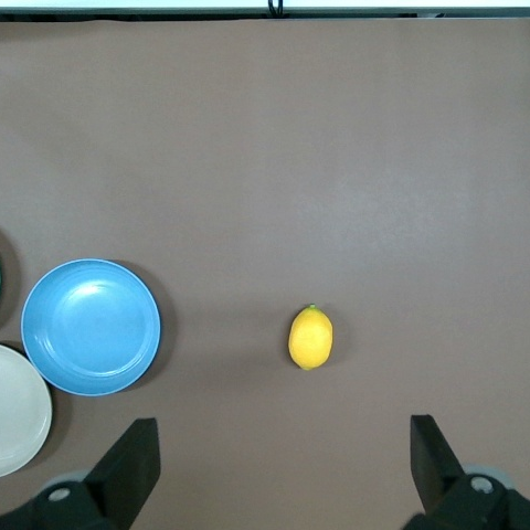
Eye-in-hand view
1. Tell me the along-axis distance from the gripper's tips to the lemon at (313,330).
Looks like 0.409 m.
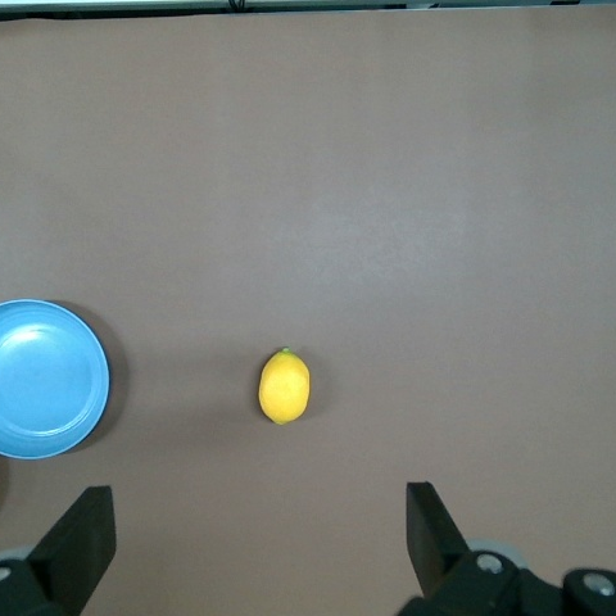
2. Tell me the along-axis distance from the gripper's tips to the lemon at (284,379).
Looks like 0.408 m.
